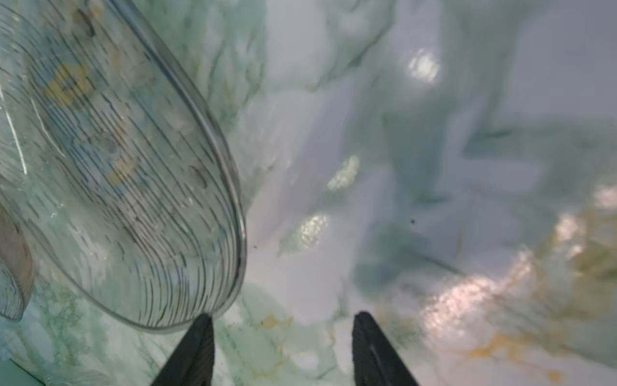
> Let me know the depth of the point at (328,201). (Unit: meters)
0.095 meters
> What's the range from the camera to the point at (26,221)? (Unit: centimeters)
18.5 centimeters
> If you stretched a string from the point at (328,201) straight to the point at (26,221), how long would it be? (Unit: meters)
0.201 meters
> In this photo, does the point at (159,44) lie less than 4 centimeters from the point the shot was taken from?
nope
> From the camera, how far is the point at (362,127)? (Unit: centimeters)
8.1 centimeters
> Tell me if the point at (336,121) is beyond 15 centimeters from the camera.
nope
